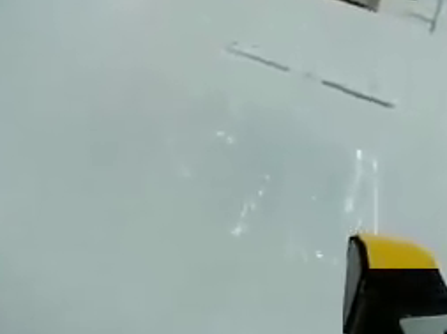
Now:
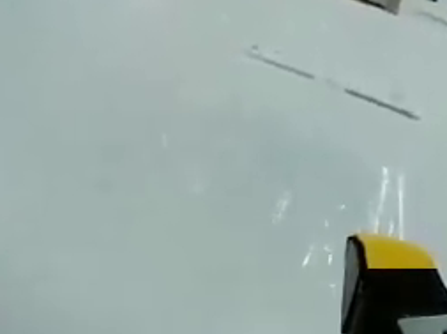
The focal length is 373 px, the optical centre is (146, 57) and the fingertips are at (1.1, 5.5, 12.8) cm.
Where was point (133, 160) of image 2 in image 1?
[122, 152]
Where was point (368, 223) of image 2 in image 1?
[344, 211]
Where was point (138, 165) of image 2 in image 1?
[127, 157]
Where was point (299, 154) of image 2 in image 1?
[280, 145]
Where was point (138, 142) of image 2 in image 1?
[126, 135]
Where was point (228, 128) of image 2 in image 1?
[212, 120]
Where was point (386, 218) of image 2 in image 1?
[360, 204]
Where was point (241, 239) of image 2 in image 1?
[228, 229]
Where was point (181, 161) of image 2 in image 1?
[168, 154]
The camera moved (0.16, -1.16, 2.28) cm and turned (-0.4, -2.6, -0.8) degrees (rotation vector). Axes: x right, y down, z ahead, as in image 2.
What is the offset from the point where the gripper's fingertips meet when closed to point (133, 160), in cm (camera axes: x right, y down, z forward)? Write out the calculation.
In image 1: (122, 152)
Lens distortion: too large to triangulate
Estimated depth: about 31.9 cm
Right of the camera: about -1.2 cm
Down from the camera: about 9.1 cm
From the fingertips = (right, down, depth) - fingertips = (-1.2, 9.1, 31.9) - (1.1, 5.5, 12.8) = (-2.3, 3.6, 19.1) cm
Would the fingertips close on that exact spot? no
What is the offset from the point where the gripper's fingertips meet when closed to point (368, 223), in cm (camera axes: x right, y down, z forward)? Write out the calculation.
In image 1: (344, 211)
Lens distortion: too large to triangulate
Estimated depth: about 25.9 cm
Right of the camera: about 19.3 cm
Down from the camera: about 14.4 cm
From the fingertips = (right, down, depth) - fingertips = (19.3, 14.4, 25.9) - (1.1, 5.5, 12.8) = (18.2, 8.9, 13.1) cm
Would the fingertips close on that exact spot? no
